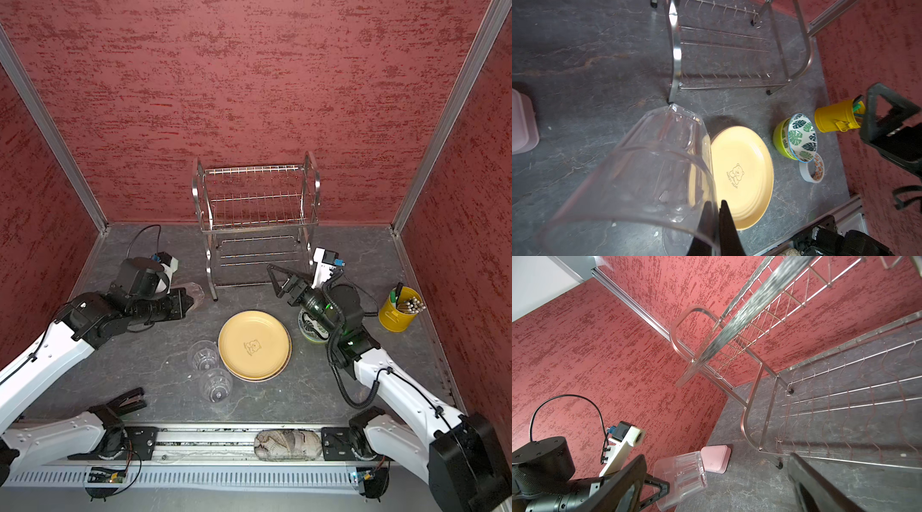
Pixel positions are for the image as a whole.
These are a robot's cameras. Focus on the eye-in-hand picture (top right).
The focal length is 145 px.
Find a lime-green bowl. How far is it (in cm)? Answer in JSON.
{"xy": [780, 141], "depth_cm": 38.4}
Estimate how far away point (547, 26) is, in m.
0.259
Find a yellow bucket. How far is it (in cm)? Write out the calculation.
Location: (833, 119)
Endpoints: (832, 105), (839, 130)
Size in pixels = √((839 − 832)² + (130 − 105)²) = 26 px
Physical size ≈ 8.7 cm
Depth = focal length × physical size ÷ size in pixels = 145 × 8.7 ÷ 26 = 48.5 cm
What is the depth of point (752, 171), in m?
0.360
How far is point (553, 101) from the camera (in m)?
0.247
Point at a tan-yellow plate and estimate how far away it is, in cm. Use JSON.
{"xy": [742, 175], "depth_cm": 34.3}
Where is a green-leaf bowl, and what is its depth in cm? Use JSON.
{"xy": [800, 137], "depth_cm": 43.1}
